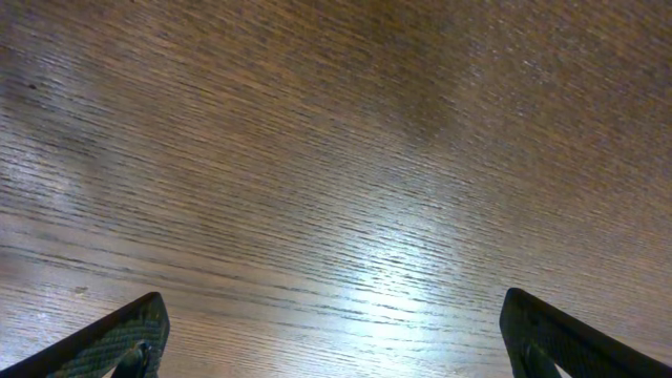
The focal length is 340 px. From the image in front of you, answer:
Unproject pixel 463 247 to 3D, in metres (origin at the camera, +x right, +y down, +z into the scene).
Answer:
(0.050, 0.023, 0.135)

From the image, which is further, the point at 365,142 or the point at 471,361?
the point at 471,361

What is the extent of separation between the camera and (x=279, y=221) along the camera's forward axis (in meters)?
0.122

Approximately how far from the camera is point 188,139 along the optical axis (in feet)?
0.345

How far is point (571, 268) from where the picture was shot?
5.72 inches

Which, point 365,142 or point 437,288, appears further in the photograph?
point 437,288

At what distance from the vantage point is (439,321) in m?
0.155

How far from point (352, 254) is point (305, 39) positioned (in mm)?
78

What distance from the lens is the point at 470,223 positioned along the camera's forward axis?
12.9 centimetres

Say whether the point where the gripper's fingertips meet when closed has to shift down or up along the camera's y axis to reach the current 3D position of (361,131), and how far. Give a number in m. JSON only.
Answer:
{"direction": "up", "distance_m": 0.052}

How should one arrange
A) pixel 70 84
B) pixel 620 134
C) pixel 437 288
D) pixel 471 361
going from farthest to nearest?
pixel 471 361 > pixel 437 288 > pixel 620 134 > pixel 70 84

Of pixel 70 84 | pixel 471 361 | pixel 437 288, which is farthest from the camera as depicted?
pixel 471 361

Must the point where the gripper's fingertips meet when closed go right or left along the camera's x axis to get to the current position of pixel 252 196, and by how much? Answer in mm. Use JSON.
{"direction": "left", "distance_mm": 28}

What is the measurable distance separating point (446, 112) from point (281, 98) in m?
0.051

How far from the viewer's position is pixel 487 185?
12.2 centimetres

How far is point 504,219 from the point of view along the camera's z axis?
130mm

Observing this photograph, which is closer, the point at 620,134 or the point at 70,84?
the point at 70,84

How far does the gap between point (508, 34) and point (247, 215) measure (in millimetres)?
100

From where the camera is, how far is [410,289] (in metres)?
0.143

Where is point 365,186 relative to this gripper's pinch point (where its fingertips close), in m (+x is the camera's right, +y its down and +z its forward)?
(0.011, -0.035, 0.023)

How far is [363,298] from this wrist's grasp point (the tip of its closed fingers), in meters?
0.051

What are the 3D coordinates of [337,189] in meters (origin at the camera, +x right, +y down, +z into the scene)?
(0.000, 0.000, 0.117)

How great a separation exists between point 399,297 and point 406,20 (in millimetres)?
106

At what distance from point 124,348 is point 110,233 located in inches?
2.28

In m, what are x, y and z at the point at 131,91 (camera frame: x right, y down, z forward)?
(-0.059, -0.028, 0.097)

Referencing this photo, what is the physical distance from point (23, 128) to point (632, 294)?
0.807 feet

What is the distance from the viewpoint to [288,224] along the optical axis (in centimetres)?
12.3
